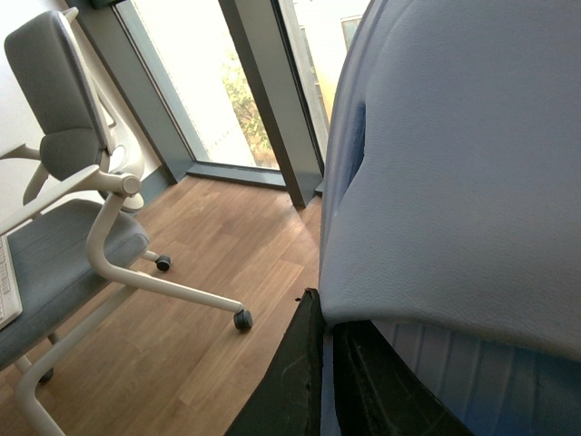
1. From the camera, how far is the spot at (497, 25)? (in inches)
About 2.8 inches from the camera.
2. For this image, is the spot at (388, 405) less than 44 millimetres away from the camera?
no
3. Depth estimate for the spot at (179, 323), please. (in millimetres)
Estimated at 1062 millimetres.
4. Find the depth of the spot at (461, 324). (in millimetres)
Maybe 65 millimetres.
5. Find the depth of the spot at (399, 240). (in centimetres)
Maybe 7.0 centimetres.
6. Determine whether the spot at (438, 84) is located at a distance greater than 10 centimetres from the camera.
no
